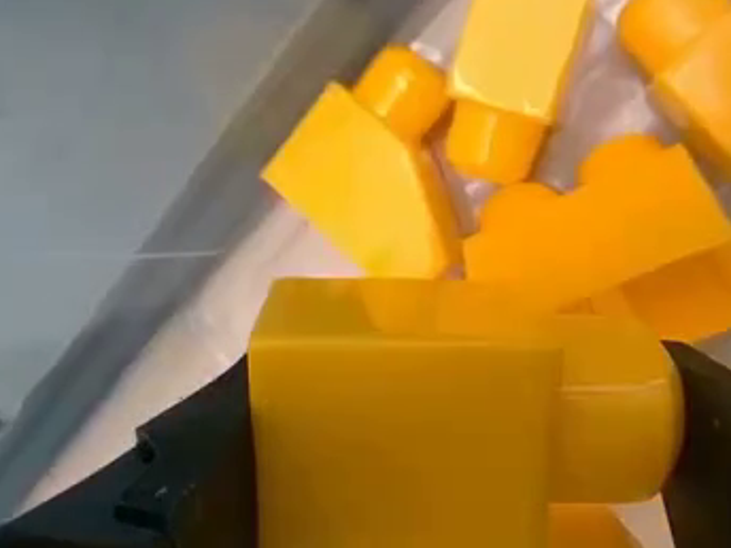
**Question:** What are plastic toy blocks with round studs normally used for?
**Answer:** Stacking and building things

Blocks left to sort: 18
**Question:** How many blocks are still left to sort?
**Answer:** 18 blocks

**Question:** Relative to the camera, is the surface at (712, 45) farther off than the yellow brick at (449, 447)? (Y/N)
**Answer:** Y

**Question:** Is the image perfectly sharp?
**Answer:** No, it looks somewhat soft and blurry.

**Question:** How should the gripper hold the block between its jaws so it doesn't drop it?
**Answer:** Firmly, by opposite ends

